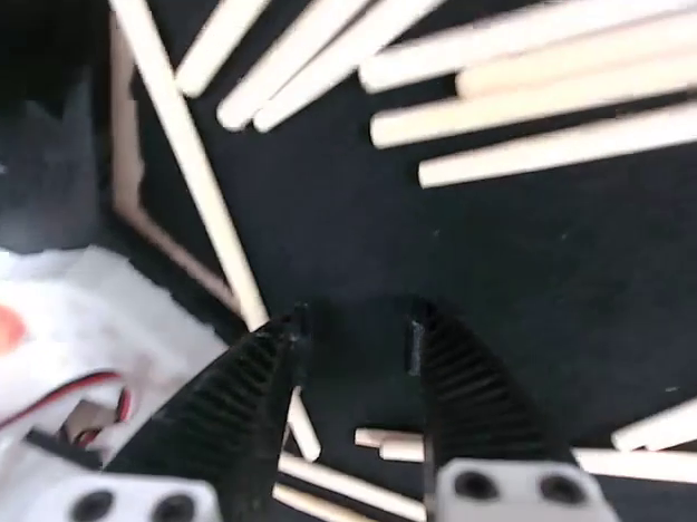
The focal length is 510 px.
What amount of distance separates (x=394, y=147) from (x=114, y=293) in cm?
7.8

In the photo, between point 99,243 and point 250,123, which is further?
point 99,243

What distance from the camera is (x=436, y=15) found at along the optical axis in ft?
0.285

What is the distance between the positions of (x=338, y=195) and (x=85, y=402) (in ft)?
0.318

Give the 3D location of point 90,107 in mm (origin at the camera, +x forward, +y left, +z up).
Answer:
(111, 57, 34)

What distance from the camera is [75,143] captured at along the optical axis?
11.6cm

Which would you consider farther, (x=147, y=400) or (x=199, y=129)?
(x=147, y=400)

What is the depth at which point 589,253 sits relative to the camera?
10.9cm

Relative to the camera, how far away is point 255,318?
135 millimetres

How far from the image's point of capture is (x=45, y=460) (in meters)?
0.130

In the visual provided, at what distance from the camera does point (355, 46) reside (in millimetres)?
90

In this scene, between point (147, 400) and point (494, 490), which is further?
point (147, 400)

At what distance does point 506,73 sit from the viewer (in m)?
0.088

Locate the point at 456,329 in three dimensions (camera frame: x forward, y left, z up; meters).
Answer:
(0.115, -0.024, -0.016)

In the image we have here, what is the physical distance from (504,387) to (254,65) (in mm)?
79

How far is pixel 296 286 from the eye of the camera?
5.13 inches

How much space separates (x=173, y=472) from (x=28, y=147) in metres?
0.085

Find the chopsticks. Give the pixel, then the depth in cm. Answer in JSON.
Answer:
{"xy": [526, 105], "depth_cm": 9.1}
